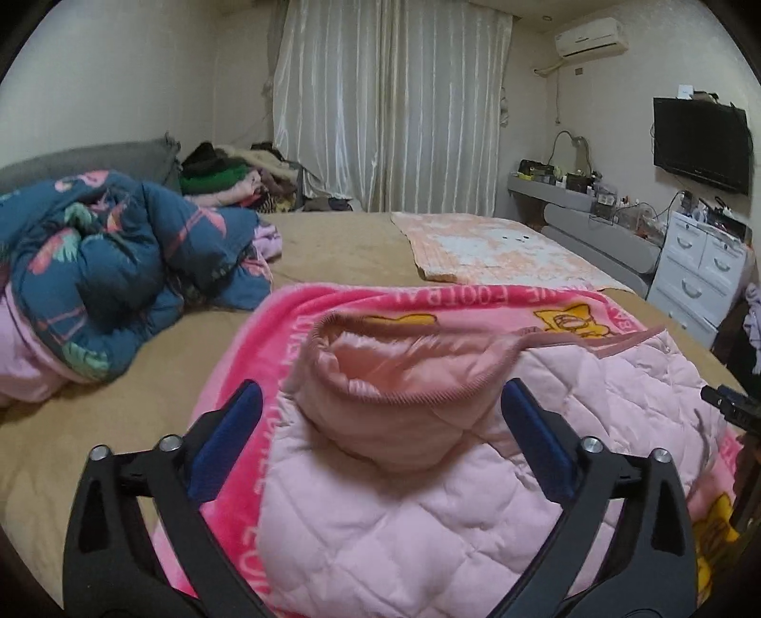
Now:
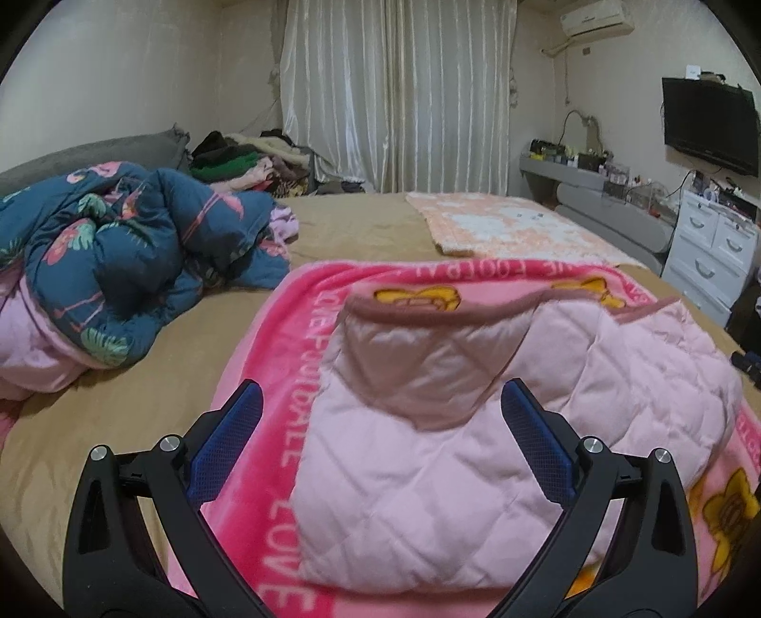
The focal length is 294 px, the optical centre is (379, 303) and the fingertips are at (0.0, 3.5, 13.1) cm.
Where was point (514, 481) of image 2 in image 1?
[478, 531]
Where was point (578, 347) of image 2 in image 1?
[556, 398]
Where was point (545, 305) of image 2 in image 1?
[525, 353]
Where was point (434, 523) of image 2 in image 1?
[397, 569]
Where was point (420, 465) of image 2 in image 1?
[384, 512]
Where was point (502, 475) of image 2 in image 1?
[466, 525]
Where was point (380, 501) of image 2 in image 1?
[343, 547]
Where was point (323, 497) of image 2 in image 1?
[289, 537]
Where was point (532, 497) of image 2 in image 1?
[496, 547]
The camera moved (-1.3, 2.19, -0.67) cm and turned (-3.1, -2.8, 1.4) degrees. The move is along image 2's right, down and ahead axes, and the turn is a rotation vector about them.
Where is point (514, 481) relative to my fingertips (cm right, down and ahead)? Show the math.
Match in image 1: (478, 531)
Lens distortion: too large to triangulate
Estimated depth ≈ 16.2 cm
Right of the camera ≈ 9.5 cm
Down from the camera ≈ 12.5 cm
Offset = (right, down, depth) - fingertips = (9.5, 12.5, 16.2) - (0.0, 3.5, 13.1) = (9.5, 9.0, 3.1) cm
If I closed now, would that point be between the fingertips? no
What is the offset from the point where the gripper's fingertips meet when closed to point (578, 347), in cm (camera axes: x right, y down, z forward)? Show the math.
Match in image 1: (556, 398)
Lens distortion: too large to triangulate
Estimated depth ≈ 20.2 cm
Right of the camera ≈ 16.6 cm
Down from the camera ≈ 3.7 cm
Offset = (right, down, depth) - fingertips = (16.6, 3.7, 20.2) - (0.0, 3.5, 13.1) = (16.6, 0.2, 7.1) cm
If I closed now, would that point be between the fingertips? no
